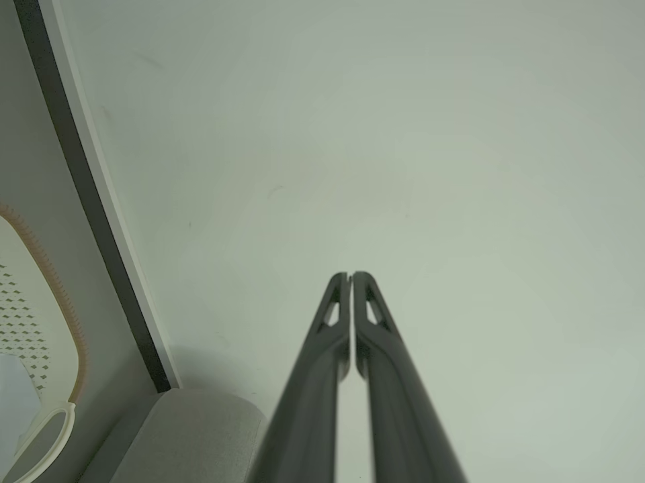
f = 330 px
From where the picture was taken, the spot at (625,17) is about 44.4 centimetres away.
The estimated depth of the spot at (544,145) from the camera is 53.4 centimetres.
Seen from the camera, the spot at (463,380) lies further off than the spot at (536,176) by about 22.7 centimetres.
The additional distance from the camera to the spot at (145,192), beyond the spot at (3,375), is 20.3 centimetres.
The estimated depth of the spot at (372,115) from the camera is 53.5 centimetres.
